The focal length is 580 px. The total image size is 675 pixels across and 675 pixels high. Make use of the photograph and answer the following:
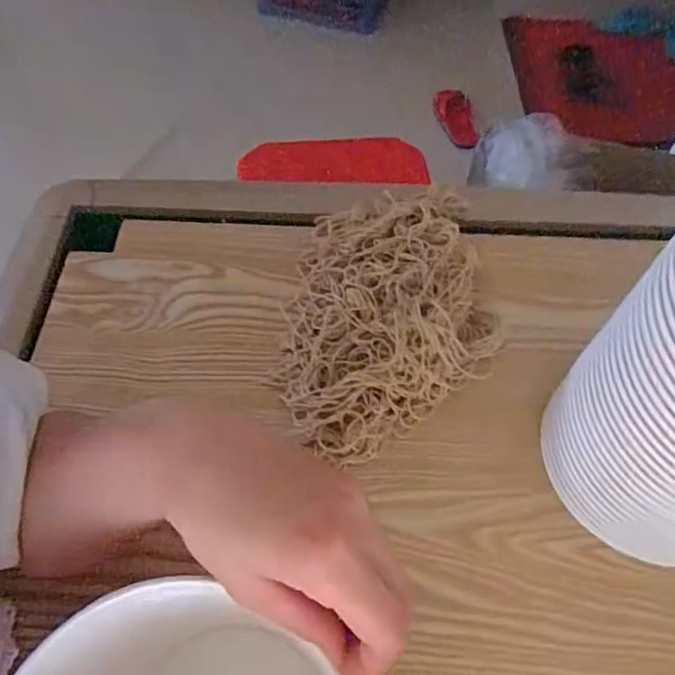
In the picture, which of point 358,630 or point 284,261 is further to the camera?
point 284,261

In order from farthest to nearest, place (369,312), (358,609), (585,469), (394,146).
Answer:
1. (394,146)
2. (369,312)
3. (585,469)
4. (358,609)

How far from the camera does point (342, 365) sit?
1.489ft

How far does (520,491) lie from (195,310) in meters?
0.31

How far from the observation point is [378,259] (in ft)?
1.62

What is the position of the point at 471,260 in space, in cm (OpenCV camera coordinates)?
(11.8, -6.8, 51.2)

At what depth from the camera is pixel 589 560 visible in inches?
16.15

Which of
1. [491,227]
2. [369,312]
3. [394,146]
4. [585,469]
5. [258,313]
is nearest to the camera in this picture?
[585,469]

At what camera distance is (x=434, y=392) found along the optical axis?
460 millimetres

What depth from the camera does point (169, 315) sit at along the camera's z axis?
1.680 feet

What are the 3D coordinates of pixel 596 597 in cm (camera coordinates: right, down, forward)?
(17.8, 17.9, 39.8)

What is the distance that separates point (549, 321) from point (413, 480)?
0.20 metres

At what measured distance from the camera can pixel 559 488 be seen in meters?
0.43

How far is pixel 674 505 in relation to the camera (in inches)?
14.94

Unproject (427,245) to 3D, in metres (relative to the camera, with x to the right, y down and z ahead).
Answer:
(0.078, -0.080, 0.500)

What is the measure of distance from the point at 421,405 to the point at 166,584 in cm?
24.9

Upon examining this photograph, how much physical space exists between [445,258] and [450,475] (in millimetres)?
180

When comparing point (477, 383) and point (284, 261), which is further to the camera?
point (284, 261)

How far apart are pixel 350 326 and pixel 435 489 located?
0.464 feet

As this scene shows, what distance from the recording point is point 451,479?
0.44 metres

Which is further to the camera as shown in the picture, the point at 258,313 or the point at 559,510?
the point at 258,313

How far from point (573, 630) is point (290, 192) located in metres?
0.45

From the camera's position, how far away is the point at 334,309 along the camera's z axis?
0.48 meters
